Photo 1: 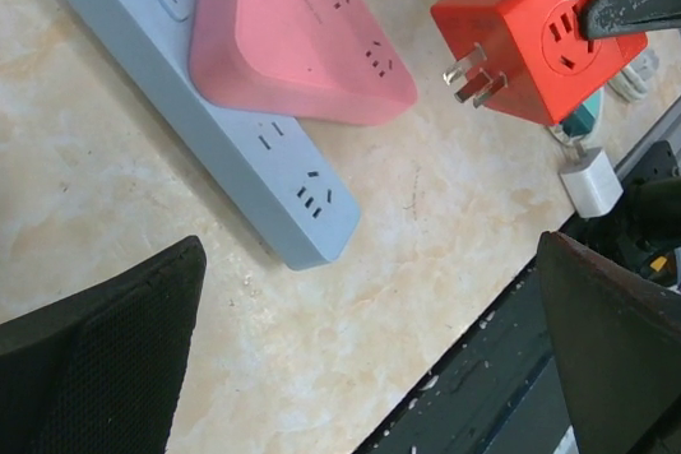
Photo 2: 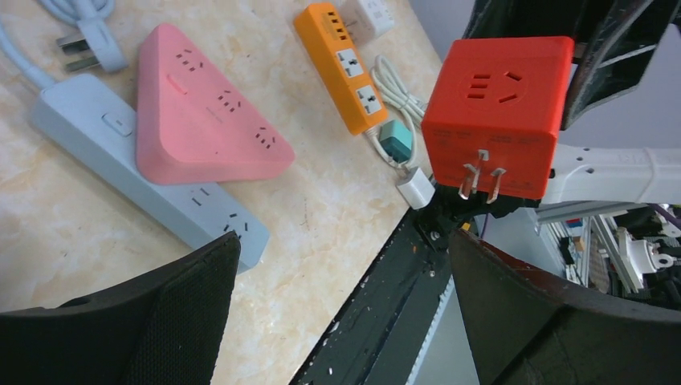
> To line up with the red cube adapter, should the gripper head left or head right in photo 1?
right
